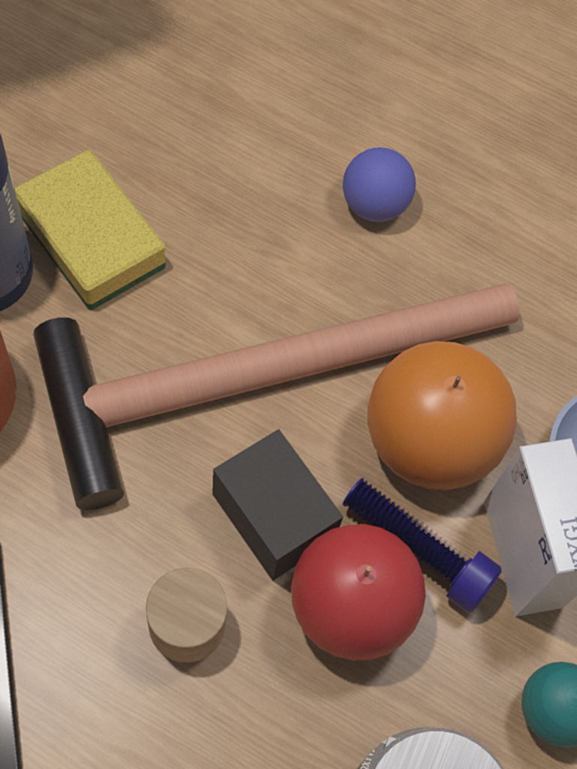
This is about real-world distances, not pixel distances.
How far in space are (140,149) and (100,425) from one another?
0.206m

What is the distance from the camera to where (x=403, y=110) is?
0.791 m

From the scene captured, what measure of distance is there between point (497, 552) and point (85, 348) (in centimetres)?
26.4

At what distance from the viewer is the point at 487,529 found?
668 millimetres

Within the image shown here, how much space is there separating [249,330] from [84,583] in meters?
0.181

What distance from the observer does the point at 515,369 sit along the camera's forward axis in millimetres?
713

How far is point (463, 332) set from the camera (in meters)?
0.704

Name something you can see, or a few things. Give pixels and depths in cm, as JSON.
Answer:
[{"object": "hammer", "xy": [228, 375], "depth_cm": 67.2}, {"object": "ball", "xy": [552, 704], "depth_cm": 58.9}]

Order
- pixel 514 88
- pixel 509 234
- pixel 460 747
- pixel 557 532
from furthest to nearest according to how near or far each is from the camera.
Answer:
pixel 514 88
pixel 509 234
pixel 557 532
pixel 460 747

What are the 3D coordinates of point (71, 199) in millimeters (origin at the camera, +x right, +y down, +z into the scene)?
(-131, -112, 712)

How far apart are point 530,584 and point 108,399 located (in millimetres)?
251

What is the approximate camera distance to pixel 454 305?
700mm

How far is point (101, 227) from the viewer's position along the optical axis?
2.313 feet

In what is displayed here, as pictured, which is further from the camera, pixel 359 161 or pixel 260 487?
pixel 359 161

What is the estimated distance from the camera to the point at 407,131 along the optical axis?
30.87 inches

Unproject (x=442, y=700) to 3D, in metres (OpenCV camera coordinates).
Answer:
(0.082, 0.168, 0.625)

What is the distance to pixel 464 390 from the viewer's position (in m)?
0.620

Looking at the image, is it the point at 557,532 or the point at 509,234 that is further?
the point at 509,234
